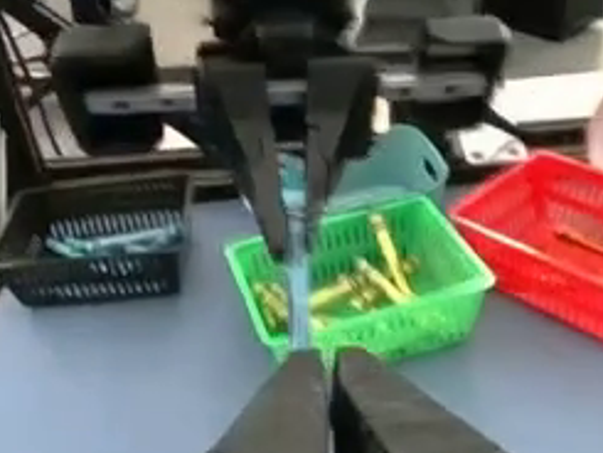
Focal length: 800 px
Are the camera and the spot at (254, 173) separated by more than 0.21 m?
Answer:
Yes.
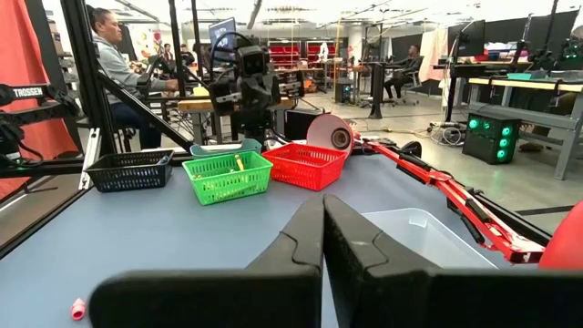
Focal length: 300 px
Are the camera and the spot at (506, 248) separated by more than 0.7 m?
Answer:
No.
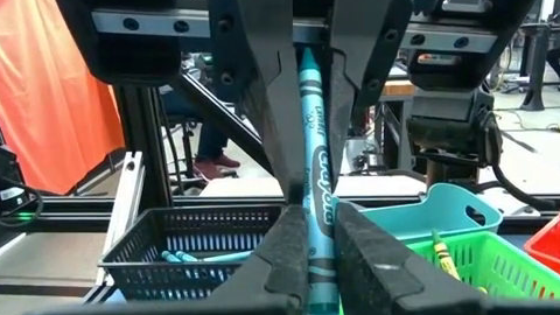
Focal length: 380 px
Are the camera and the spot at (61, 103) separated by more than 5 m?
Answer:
No.
